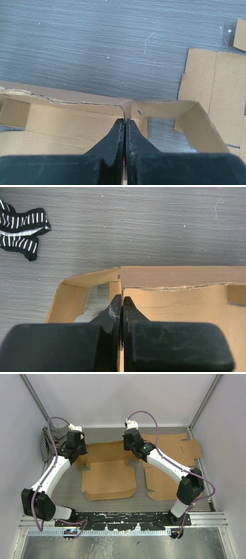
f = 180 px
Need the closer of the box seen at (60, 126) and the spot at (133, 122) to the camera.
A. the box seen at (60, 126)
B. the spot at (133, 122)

B

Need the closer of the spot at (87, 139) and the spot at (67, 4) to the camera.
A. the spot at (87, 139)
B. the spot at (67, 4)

A

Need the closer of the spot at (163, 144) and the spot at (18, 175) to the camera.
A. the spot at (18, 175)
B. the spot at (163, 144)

A

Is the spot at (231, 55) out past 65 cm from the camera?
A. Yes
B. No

B

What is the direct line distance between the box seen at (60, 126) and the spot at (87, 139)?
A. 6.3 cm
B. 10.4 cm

A

